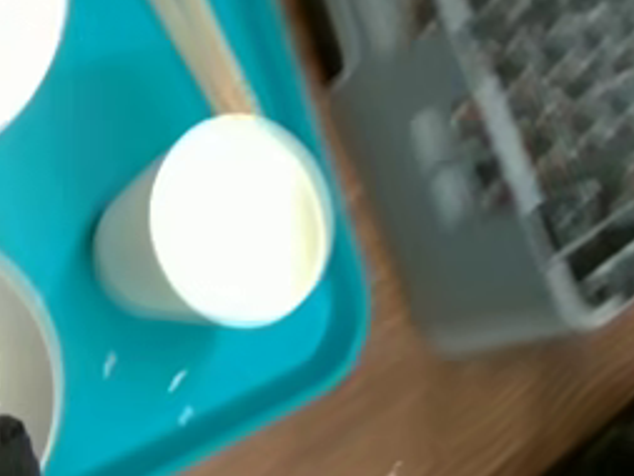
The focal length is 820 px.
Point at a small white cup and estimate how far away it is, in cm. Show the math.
Position in the image: (211, 236)
Edges: (145, 314), (306, 153)
Apparent span = sqrt((306 - 145)**2 + (314 - 153)**2) = 228 px
Real span ~ 9.0 cm
Depth = focal length * real span / apparent span = 820 * 9.0 / 228 = 32.4 cm
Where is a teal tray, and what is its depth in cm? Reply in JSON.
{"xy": [28, 194], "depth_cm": 34.2}
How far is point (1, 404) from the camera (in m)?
0.314
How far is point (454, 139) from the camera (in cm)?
41.5
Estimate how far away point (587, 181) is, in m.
0.556
